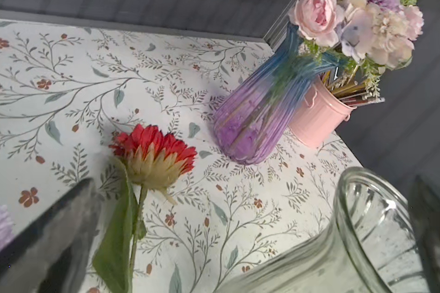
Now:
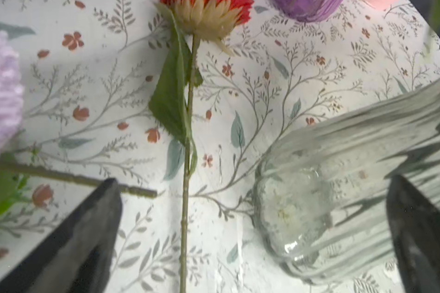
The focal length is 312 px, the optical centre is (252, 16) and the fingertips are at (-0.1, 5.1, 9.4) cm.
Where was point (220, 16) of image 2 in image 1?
[167, 168]
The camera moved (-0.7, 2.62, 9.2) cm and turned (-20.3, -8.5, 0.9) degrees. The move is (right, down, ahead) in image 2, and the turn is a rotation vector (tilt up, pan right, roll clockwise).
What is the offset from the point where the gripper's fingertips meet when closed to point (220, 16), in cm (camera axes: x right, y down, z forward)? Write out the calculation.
Same point in image 1: (167, 168)
Lens distortion: small, but non-square pixels can throw off triangulation
Depth by eye: about 28.3 cm
Right of the camera = (x - centre x) * depth / focal length = (220 - 252) * 28.3 / 312 = -2.9 cm
Down from the camera = (y - centre y) * depth / focal length = (16 - 16) * 28.3 / 312 = 0.0 cm
Offset = (right, down, depth) - fingertips = (-2.9, 0.0, 28.3) - (-0.1, 5.1, 9.4) = (-2.8, -5.1, 18.9) cm
Is that point where the fingertips would close? no
